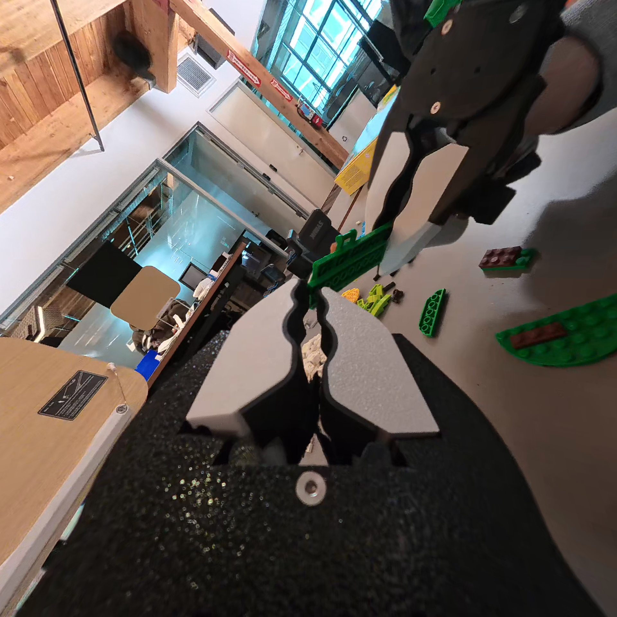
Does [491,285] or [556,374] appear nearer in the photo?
[556,374]

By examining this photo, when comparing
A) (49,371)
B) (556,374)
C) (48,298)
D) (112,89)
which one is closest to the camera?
(556,374)

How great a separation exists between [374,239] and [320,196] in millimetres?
5218

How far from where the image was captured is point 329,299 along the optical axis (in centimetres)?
11.3

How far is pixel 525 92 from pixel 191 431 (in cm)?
19.0

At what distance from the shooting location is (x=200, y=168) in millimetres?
4719

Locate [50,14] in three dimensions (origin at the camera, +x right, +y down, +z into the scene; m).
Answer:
(-2.175, -2.481, 2.183)

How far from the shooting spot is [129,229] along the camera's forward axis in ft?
11.808

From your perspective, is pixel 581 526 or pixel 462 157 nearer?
pixel 581 526

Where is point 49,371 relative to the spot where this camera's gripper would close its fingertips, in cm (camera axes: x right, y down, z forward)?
(-35.4, 9.6, 21.0)

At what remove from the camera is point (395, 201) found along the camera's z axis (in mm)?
187

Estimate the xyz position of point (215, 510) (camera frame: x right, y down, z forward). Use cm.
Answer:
(-1.7, 3.6, 4.6)

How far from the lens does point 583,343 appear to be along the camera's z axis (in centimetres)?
13.1

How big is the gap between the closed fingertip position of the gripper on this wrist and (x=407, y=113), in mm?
137

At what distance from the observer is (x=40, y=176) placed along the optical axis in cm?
296.3

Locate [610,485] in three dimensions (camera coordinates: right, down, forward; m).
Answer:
(0.119, 0.070, 0.102)

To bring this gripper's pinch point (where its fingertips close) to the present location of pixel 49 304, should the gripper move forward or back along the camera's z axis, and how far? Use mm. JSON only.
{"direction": "forward", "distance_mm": 3007}

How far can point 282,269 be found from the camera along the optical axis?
468.1cm

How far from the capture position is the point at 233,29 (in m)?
3.838

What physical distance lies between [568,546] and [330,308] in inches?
5.21

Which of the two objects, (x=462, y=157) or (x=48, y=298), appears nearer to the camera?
(x=462, y=157)

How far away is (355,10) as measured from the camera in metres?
4.033

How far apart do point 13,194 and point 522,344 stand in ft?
14.691

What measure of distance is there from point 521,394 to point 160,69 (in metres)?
5.217

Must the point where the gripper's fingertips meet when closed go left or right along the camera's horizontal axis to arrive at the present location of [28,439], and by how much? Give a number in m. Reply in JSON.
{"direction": "left", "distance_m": 0.316}

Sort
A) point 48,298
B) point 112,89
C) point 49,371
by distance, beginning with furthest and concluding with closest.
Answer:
point 112,89, point 48,298, point 49,371

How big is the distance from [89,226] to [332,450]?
4178 mm
